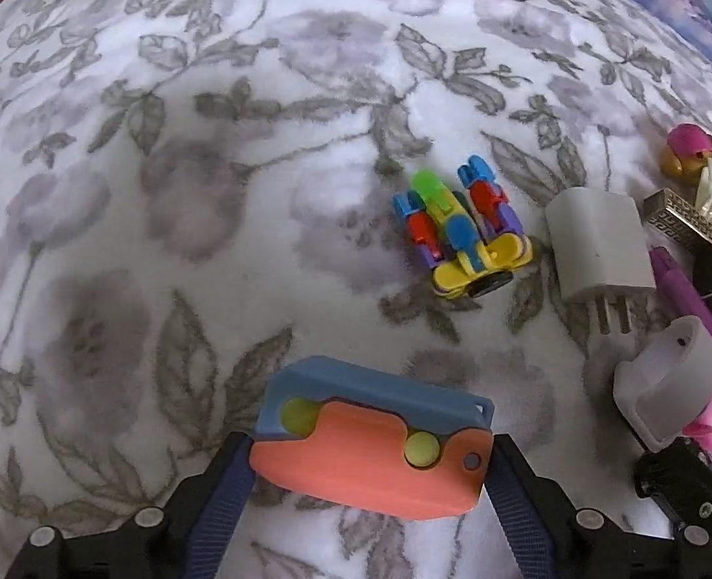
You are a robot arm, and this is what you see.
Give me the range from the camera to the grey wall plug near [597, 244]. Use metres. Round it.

About 0.13 m

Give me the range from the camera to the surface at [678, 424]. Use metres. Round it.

About 0.10 m

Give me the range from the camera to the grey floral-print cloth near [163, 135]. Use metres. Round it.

About 0.16 m

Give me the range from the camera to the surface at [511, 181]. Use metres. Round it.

About 0.17 m

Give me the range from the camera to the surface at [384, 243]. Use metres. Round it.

About 0.15 m

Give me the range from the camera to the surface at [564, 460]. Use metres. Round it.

About 0.13 m

